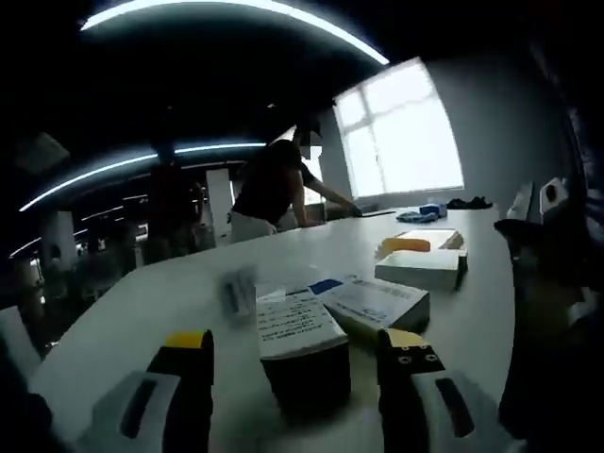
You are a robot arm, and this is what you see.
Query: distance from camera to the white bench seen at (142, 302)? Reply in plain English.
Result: I'd estimate 32.1cm.
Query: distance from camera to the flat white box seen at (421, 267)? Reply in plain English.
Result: I'd estimate 22.5cm.
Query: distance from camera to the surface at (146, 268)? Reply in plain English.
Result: I'd estimate 73.0cm.
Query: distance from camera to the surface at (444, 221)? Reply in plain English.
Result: I'd estimate 67.7cm.
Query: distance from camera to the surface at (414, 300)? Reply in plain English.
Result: I'd estimate 15.1cm.
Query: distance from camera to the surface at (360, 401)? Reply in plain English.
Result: I'd estimate 9.4cm.
